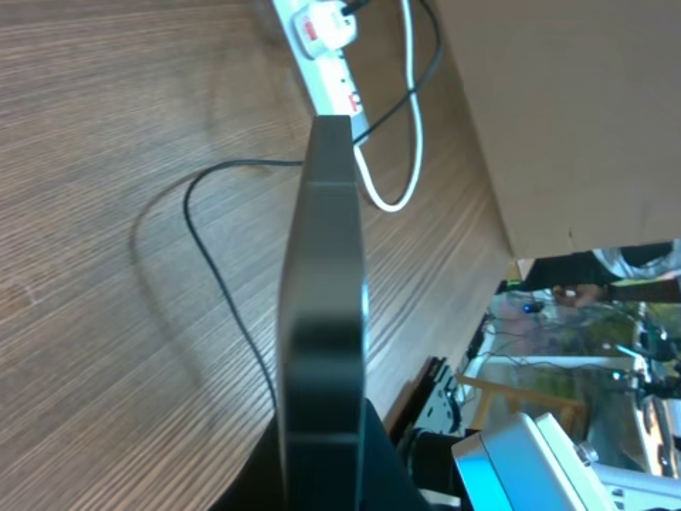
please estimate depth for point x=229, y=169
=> About 16.1 inches from the camera.
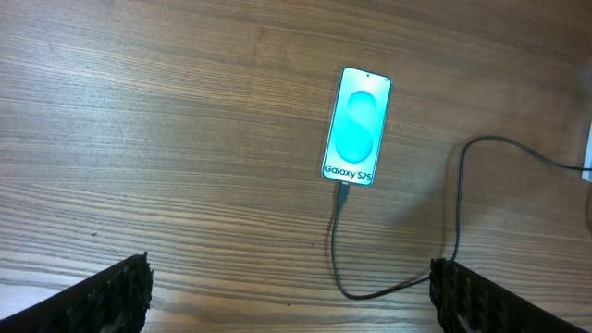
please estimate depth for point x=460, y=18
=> About 16.5 inches from the camera.
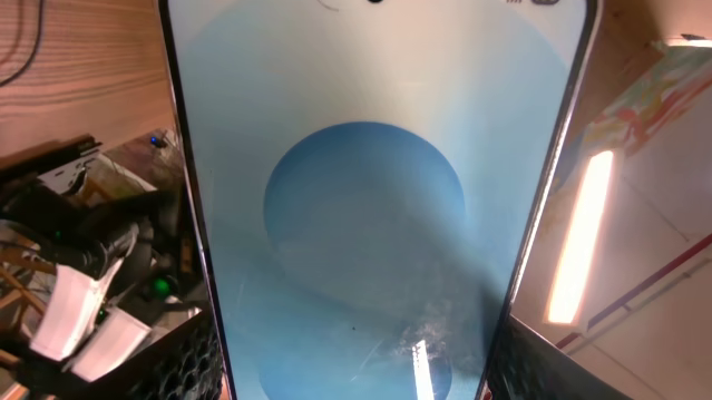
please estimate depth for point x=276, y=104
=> About 2.6 inches from the camera.
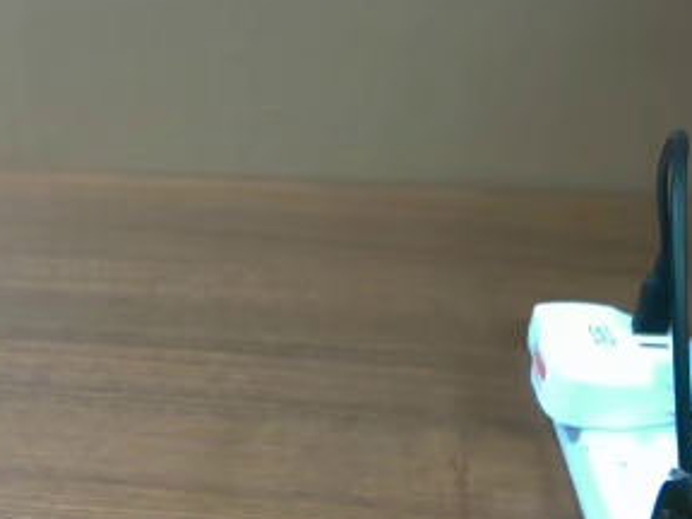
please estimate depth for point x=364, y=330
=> About 17.8 inches from the camera.
